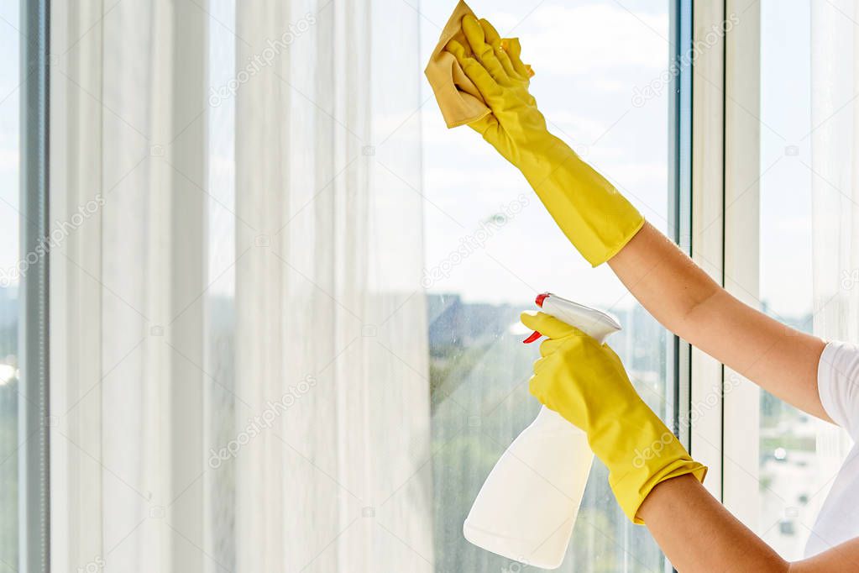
[INFO] camera-to-yellow rubber glove at pixel (542, 148) distance: 42.9 inches
[INFO] camera-to-spot at (22, 453) distance: 39.5 inches
[INFO] camera-to-spot at (218, 444) distance: 42.9 inches
[INFO] camera-to-spot at (195, 181) distance: 42.7 inches
